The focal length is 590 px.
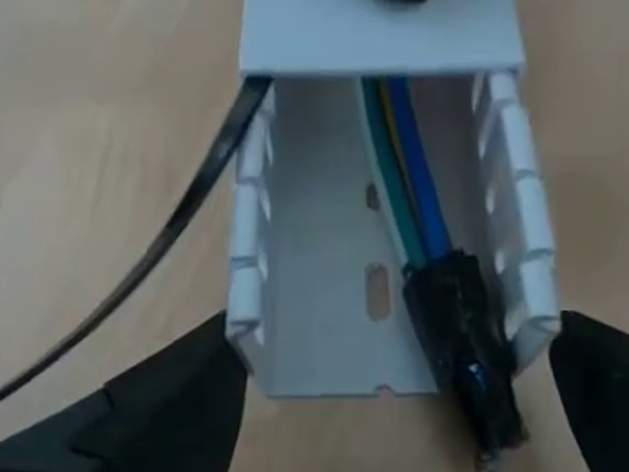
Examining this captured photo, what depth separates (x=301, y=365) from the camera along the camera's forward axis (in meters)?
0.126

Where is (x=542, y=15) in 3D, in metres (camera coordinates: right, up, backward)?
(0.068, 0.065, -0.169)

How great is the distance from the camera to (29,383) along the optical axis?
130 millimetres

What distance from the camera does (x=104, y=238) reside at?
0.146 metres

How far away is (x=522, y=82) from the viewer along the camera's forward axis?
158 millimetres

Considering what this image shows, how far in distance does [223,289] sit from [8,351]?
0.049m

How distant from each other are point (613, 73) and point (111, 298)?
0.144m

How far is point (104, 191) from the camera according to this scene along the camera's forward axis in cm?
15.2

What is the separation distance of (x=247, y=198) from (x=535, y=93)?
97 mm

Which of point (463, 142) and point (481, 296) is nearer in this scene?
point (481, 296)

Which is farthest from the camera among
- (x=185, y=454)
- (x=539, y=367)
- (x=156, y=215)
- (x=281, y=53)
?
(x=156, y=215)

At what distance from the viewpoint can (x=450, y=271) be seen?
4.57 inches

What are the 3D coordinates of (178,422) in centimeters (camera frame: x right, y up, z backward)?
(-1.7, -2.3, -7.5)

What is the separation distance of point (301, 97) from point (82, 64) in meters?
0.069

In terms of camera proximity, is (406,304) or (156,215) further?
(156,215)

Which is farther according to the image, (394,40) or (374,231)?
(374,231)

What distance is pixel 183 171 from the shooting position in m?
0.153

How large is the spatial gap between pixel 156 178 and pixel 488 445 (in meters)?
0.101

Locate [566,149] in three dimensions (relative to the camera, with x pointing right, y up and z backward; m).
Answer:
(0.065, 0.022, -0.147)

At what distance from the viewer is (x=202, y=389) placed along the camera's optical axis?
8.3 centimetres

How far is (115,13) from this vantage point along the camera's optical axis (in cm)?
18.2

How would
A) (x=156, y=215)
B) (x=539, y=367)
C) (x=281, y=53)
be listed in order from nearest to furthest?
(x=281, y=53) → (x=539, y=367) → (x=156, y=215)

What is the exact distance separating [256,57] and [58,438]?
6.7 centimetres
